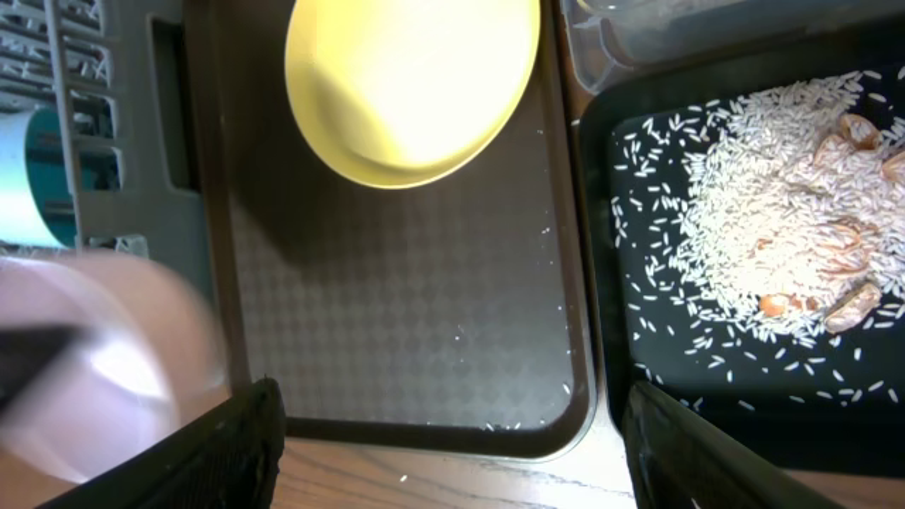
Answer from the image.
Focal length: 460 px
**Question:** Could you work out how far sideways the hand needs to shift to line up with the yellow plate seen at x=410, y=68?
**Answer:** Left: 2.7 cm.

**Question:** Suppose you drive the end effector forward by 45 cm. Would you still come up short of the yellow plate?
**Answer:** No.

